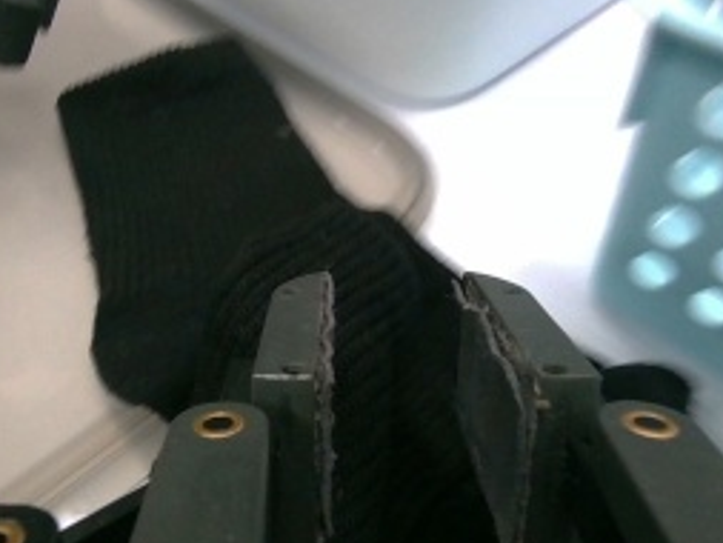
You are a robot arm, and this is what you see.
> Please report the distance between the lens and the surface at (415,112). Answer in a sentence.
The surface at (415,112) has a depth from the camera of 8.6 in.
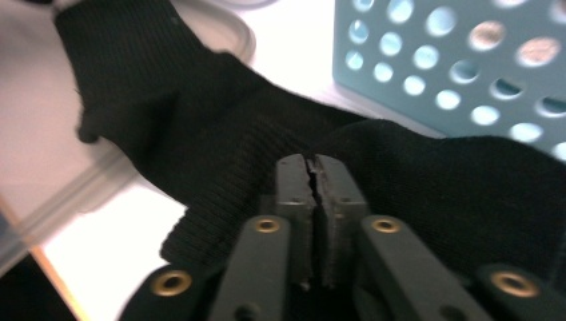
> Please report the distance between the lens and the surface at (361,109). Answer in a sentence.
The surface at (361,109) has a depth from the camera of 5.9 in.
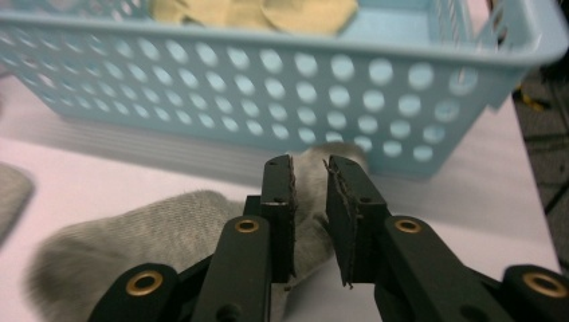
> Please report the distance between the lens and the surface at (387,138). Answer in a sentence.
The surface at (387,138) has a depth from the camera of 5.7 in.
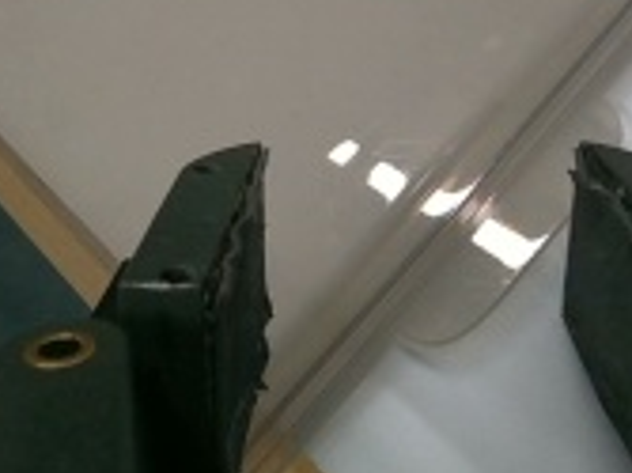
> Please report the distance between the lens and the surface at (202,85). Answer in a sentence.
The surface at (202,85) has a depth from the camera of 5.9 in.
